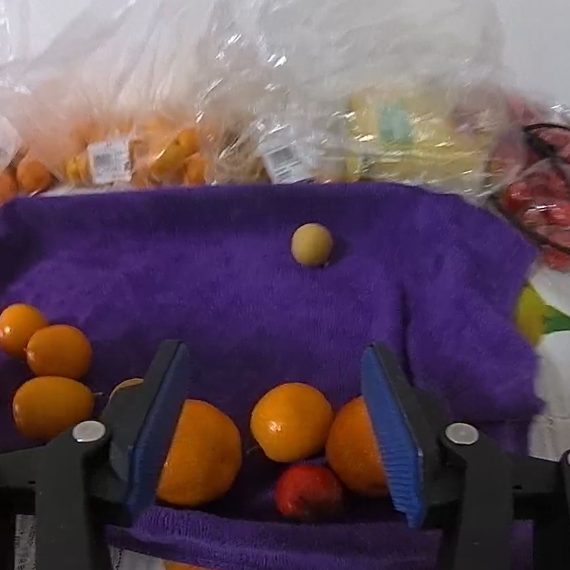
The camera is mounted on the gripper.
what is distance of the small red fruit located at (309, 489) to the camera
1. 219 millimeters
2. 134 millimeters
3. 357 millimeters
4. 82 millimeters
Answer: 2
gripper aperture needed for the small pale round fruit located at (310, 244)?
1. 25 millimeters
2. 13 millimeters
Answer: 1
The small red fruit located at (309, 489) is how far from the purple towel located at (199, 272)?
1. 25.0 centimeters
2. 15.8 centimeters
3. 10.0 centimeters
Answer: 2
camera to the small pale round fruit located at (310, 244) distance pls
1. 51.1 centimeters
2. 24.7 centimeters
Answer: 2
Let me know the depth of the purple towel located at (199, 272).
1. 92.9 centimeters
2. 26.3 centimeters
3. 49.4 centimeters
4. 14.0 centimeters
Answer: 2
